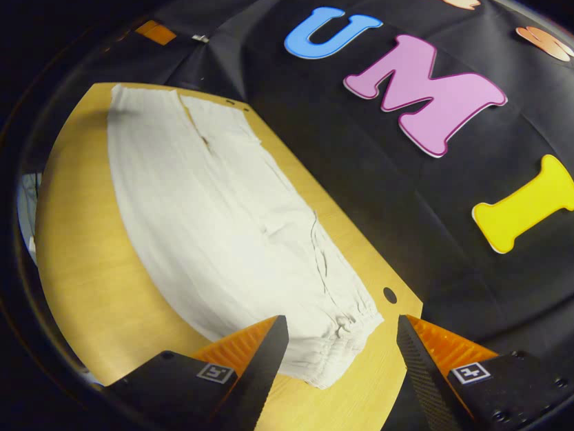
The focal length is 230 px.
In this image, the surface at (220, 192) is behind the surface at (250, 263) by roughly 78 millimeters.
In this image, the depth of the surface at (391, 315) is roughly 426 millimeters.
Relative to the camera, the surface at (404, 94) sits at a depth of 404 millimeters.
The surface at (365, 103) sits 489 millimeters from the camera.
